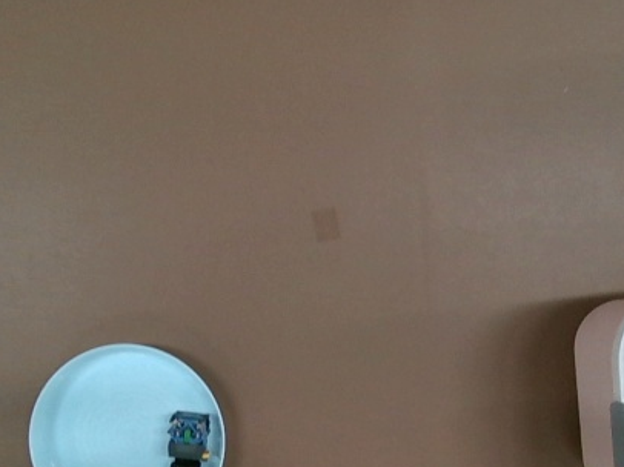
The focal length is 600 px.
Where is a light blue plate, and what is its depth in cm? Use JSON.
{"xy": [99, 420], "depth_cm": 57.5}
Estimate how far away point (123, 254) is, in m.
0.568
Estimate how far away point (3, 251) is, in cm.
56.5
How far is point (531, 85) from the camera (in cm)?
56.7
